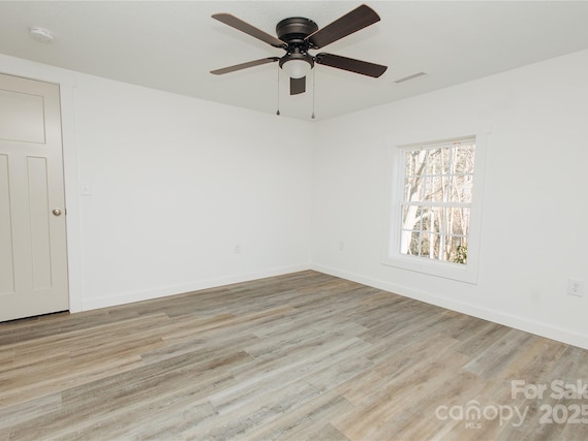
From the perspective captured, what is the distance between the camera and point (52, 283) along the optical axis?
297cm

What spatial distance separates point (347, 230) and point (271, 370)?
8.89 ft

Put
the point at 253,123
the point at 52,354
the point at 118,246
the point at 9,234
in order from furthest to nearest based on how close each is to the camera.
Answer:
the point at 253,123
the point at 118,246
the point at 9,234
the point at 52,354

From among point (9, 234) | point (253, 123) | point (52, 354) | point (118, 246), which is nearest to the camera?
point (52, 354)

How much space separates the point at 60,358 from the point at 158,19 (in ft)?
8.30

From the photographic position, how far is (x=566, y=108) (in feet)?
8.52

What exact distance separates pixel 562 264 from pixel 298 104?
10.5ft

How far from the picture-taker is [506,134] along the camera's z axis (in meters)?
2.92

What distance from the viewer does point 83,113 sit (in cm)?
303

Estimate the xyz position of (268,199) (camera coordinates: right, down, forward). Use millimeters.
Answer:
(-388, -307, 4539)

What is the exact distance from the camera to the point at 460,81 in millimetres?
3145

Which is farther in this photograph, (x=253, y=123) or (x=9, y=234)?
(x=253, y=123)

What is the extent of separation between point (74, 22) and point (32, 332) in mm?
2542

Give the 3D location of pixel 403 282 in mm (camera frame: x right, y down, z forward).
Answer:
(1355, 769, 3819)

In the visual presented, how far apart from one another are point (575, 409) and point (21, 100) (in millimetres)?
4778

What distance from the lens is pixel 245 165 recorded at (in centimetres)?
425

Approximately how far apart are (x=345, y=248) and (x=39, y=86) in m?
3.96

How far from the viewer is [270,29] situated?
2.20m

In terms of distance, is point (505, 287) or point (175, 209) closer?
point (505, 287)

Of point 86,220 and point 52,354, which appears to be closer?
point 52,354

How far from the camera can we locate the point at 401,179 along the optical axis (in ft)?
13.0

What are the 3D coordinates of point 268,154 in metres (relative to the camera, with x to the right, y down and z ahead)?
(-0.38, -0.97, 4.48)

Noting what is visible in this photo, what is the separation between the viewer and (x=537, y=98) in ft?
8.96
